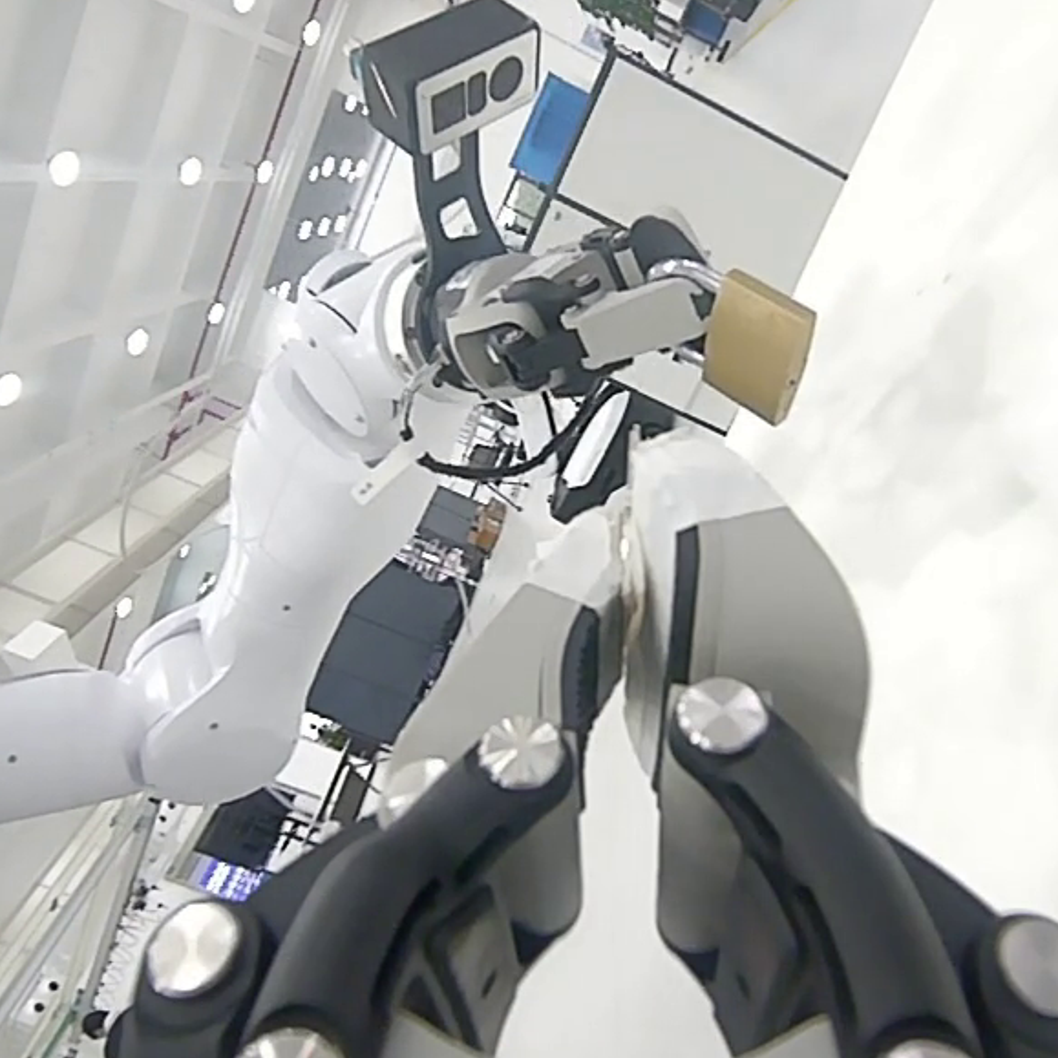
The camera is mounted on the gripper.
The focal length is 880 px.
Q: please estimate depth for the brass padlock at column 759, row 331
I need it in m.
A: about 0.270 m
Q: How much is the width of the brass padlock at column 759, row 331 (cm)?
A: about 3.2 cm
